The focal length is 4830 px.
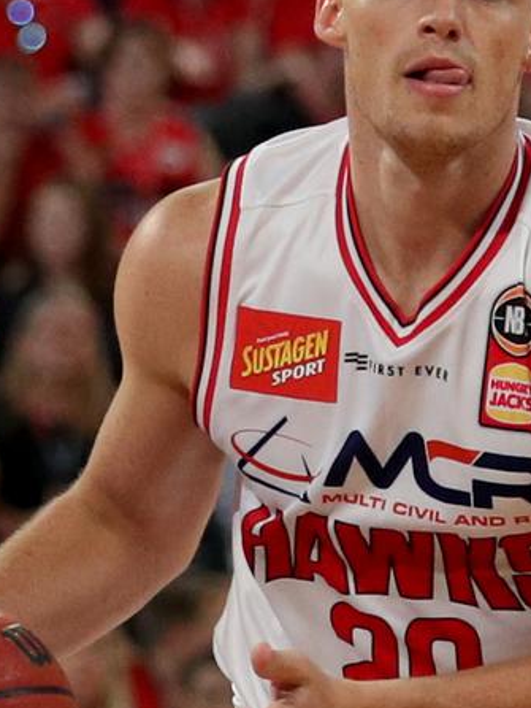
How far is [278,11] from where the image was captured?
65.6ft

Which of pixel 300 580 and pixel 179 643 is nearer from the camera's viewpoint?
pixel 300 580

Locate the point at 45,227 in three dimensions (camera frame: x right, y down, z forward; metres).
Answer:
(-0.75, -0.43, 16.42)

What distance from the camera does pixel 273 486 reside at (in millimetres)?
7191

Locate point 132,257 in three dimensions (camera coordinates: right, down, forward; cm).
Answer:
(-21, -15, 752)

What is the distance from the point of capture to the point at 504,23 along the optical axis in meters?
6.94

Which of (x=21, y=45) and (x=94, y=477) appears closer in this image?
(x=94, y=477)

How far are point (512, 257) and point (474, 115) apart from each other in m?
0.26

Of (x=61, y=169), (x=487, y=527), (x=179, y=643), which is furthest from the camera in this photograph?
(x=61, y=169)

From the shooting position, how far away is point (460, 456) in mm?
6881

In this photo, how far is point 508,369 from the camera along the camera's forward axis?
6.87m

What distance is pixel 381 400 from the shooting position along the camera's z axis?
22.9 feet

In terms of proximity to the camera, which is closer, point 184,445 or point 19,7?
point 184,445

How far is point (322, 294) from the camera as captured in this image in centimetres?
721

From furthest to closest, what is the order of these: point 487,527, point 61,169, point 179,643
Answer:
point 61,169 > point 179,643 > point 487,527

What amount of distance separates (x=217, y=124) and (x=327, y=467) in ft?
38.4

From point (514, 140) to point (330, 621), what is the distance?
773mm

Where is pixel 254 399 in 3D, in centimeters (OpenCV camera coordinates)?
(-2, 7, 717)

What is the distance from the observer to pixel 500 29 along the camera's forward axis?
272 inches

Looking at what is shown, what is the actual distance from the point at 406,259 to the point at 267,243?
0.27m

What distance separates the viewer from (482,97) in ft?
22.6

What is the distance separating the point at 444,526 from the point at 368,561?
19 cm

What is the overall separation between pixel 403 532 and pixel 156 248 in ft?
2.43
